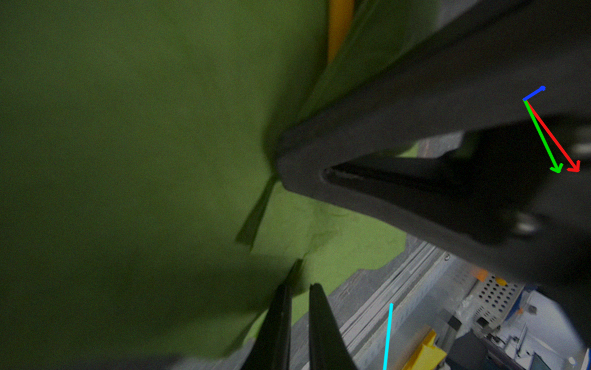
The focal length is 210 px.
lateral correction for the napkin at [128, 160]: left
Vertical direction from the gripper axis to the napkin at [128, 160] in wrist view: up
